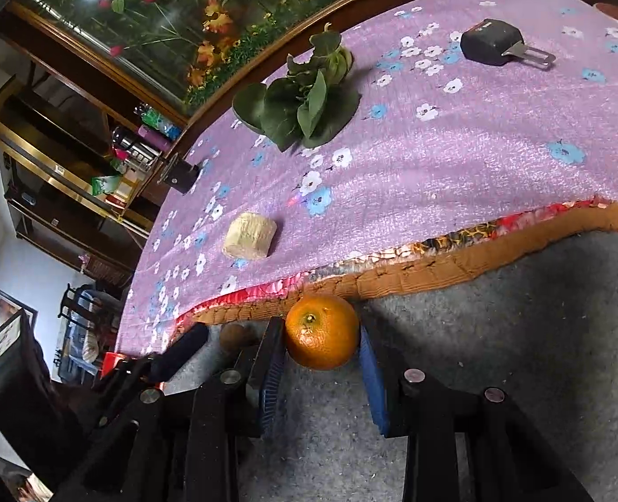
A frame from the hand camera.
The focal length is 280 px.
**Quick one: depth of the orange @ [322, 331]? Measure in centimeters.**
about 10.4 cm

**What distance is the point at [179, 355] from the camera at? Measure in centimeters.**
about 16.1 cm

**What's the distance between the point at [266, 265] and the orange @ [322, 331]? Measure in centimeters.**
about 11.5 cm

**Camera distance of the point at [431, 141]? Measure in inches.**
about 6.3 in

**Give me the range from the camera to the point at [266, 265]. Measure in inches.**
about 8.3 in

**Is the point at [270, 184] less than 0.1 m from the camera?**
no

